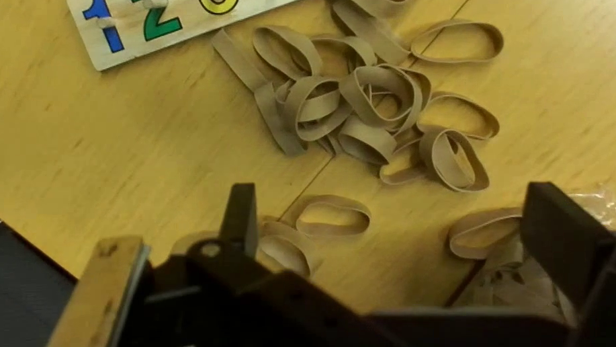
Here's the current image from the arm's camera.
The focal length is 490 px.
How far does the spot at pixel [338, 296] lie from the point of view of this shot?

14.6 inches

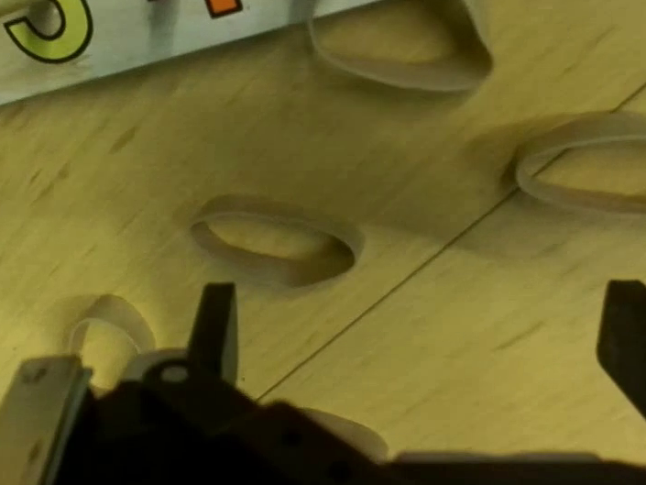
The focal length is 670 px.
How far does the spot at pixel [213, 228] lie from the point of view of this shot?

8.6 inches

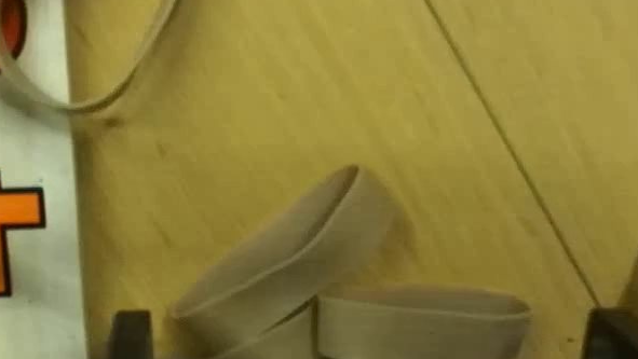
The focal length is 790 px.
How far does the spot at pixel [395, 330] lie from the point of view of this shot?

7.4 inches

